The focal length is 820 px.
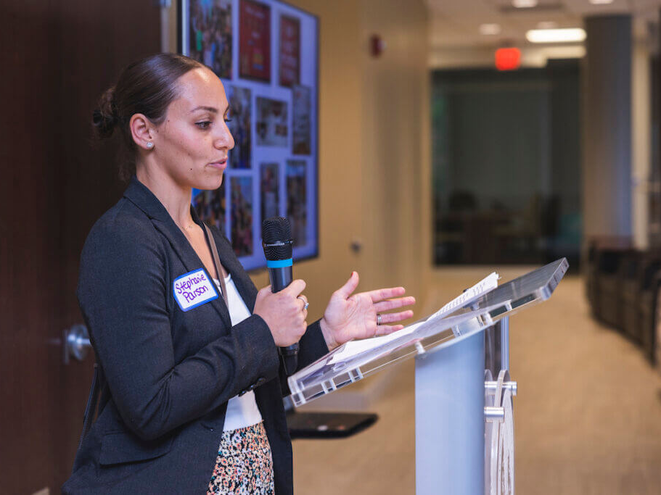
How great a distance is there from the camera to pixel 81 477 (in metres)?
1.38

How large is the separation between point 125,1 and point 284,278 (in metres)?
1.26

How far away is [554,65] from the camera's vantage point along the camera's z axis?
45.4ft

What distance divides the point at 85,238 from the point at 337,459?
2714 millimetres

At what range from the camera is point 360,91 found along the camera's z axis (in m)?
5.39

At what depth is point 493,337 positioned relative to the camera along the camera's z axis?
1.48 meters

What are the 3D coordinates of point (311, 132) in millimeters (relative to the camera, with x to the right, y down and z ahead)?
(-74, -447, 3209)

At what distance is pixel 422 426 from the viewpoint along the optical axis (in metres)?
1.32

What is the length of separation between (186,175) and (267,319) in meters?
0.32

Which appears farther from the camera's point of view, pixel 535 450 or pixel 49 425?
pixel 535 450

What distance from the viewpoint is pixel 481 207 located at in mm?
14224

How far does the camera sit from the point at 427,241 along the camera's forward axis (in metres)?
10.2

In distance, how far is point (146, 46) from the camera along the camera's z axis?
96.5 inches

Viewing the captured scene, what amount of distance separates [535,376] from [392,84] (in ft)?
8.58

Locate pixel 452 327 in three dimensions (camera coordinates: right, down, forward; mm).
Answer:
(173, 114, 1167)

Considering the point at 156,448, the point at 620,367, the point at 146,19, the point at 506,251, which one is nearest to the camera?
the point at 156,448

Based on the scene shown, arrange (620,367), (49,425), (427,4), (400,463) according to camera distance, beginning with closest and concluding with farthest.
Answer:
1. (49,425)
2. (400,463)
3. (620,367)
4. (427,4)

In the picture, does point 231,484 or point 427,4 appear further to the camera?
point 427,4

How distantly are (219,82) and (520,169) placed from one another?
1305cm

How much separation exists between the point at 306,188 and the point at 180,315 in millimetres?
1886

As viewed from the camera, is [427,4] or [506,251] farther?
[506,251]

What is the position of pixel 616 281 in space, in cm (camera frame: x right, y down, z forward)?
(288, 34, 832)

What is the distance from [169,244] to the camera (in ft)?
4.65
